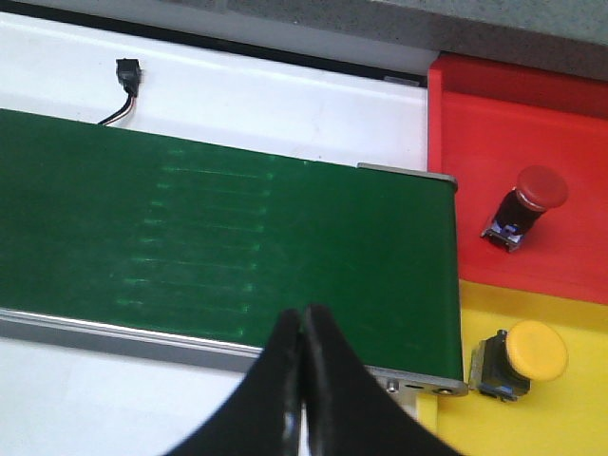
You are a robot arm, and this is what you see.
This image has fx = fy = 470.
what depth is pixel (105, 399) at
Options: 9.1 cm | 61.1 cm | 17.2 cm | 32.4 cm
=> 32.4 cm
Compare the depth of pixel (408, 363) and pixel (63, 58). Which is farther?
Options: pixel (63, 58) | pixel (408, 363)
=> pixel (63, 58)
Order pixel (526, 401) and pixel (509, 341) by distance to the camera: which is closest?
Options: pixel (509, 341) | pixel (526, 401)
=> pixel (509, 341)
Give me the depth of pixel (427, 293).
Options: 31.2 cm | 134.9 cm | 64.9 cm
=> 31.2 cm
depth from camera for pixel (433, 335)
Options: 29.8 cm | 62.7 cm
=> 29.8 cm
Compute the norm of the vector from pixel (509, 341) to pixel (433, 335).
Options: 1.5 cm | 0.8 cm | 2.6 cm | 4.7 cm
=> 4.7 cm
